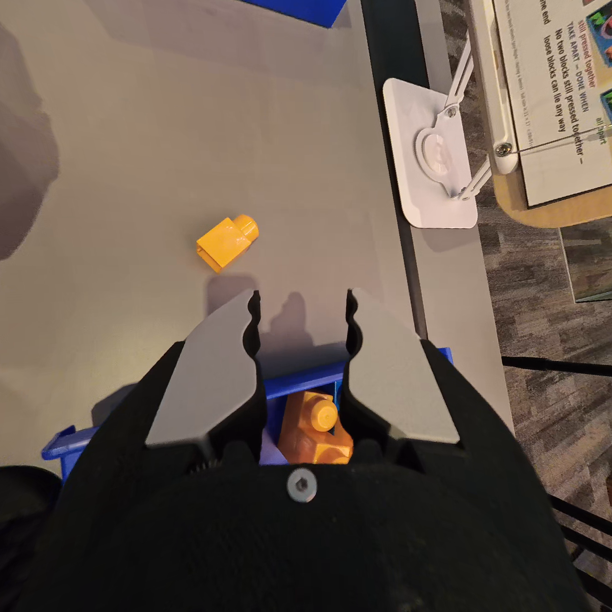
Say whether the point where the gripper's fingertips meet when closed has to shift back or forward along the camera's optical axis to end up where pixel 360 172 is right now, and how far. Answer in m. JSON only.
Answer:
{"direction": "forward", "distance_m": 0.197}

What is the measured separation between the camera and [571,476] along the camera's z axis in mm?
1716

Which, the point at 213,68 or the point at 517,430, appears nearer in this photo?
the point at 213,68

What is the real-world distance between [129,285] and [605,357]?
3261 mm

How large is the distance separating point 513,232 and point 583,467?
1.703 metres

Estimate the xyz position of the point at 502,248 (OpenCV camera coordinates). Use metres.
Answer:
(1.299, -0.382, 1.695)

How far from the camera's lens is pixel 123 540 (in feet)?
0.141

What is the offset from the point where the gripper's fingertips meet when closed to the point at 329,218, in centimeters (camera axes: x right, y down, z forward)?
(3.0, -10.1, 17.1)

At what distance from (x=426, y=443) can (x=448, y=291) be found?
38.1cm

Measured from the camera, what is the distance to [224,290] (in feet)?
0.846

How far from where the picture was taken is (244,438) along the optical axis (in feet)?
0.239

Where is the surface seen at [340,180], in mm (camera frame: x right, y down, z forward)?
(44, -161, 328)

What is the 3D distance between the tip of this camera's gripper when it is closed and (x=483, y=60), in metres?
0.289

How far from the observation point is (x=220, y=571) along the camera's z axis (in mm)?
40

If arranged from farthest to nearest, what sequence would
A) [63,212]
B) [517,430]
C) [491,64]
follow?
1. [517,430]
2. [491,64]
3. [63,212]

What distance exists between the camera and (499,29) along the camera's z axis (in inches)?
9.37

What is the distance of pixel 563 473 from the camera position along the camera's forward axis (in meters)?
1.686

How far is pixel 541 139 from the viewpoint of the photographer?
22.4 centimetres

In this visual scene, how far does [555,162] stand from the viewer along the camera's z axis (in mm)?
219

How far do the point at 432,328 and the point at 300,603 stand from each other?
0.378m

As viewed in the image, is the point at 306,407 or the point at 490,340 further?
the point at 490,340

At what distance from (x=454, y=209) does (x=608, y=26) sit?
219 mm

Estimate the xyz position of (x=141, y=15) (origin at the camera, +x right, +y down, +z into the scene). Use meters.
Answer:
(-0.161, -0.284, 0.251)

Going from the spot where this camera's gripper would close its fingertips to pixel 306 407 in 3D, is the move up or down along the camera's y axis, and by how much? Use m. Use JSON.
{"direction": "down", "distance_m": 0.099}

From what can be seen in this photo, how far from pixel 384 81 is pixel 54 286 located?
1.568 ft

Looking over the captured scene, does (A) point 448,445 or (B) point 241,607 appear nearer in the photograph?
(B) point 241,607

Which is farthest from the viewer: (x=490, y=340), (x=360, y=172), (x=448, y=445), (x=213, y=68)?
(x=490, y=340)
